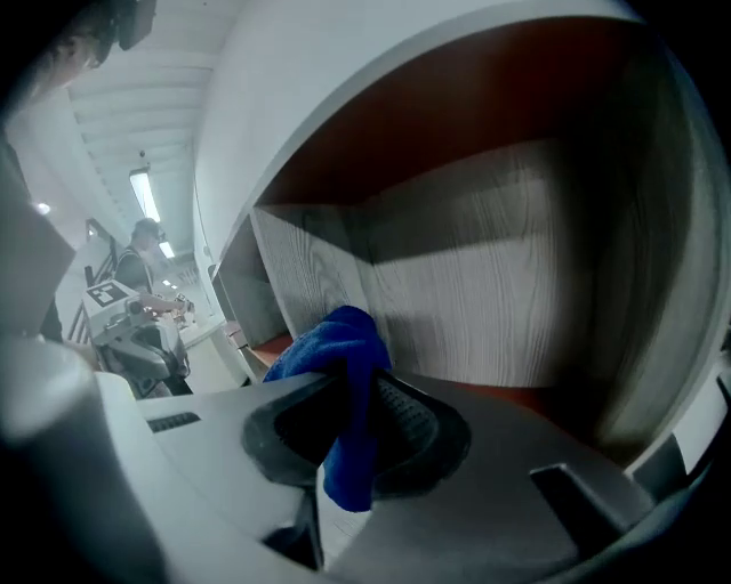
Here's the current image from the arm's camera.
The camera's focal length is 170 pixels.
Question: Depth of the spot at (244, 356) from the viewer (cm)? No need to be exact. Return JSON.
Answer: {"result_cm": 57}

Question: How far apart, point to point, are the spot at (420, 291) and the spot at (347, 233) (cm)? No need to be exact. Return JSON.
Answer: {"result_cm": 11}

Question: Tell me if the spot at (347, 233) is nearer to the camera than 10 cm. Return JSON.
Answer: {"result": false}

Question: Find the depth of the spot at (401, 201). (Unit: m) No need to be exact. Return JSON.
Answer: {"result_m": 0.18}

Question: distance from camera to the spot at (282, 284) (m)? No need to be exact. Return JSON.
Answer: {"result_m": 0.14}

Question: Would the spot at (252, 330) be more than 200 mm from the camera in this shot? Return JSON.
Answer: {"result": true}

